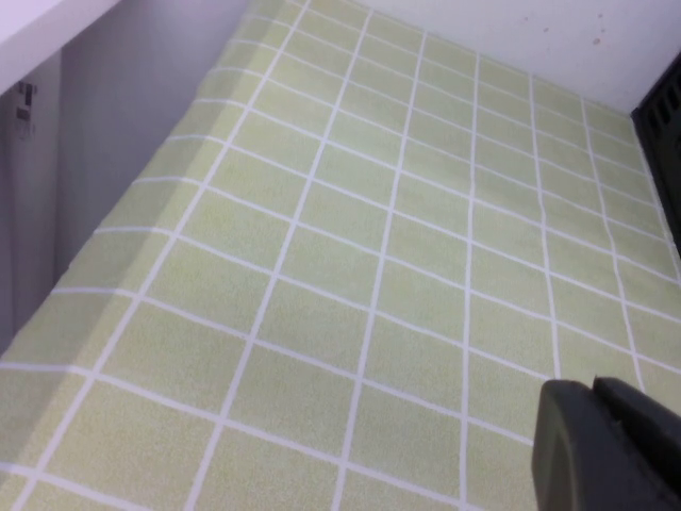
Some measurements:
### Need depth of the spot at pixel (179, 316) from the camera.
25.9 centimetres

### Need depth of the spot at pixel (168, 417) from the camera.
22.7 centimetres

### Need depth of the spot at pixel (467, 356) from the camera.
29.8 centimetres

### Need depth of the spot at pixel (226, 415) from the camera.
23.5 centimetres

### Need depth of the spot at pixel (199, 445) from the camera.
22.4 centimetres

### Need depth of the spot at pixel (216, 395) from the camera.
24.0 centimetres

